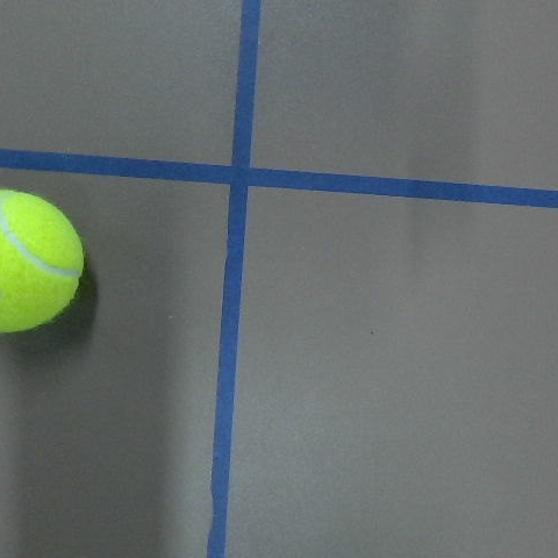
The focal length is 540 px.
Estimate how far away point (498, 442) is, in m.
0.322
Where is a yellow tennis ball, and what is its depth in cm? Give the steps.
Pixel: (8, 256)
Endpoints: (8, 190), (8, 331)
Apparent size = 331 - 190 = 141 px
True size: about 6.7 cm
Depth = focal length * true size / apparent size = 540 * 6.7 / 141 = 25.7 cm
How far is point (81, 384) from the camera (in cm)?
30.3
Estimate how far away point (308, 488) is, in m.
0.316
